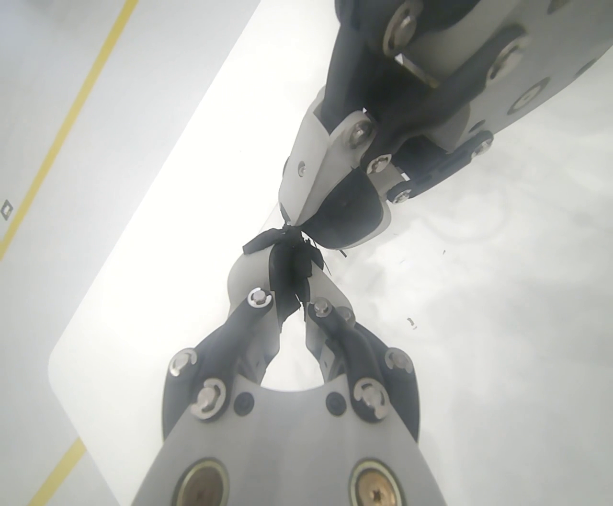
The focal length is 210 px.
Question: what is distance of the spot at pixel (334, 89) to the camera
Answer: 5.8 cm

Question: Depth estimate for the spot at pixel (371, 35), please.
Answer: 4.7 cm

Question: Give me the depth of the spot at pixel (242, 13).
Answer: 108.5 cm

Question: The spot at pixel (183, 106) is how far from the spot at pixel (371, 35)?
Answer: 150.7 cm

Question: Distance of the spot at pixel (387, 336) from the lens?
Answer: 22.0 cm

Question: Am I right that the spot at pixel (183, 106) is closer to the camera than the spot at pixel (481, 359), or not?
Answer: no

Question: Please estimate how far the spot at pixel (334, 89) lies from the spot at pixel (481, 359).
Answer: 25.5 cm

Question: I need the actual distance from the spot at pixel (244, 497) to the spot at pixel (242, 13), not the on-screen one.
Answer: 165.3 cm

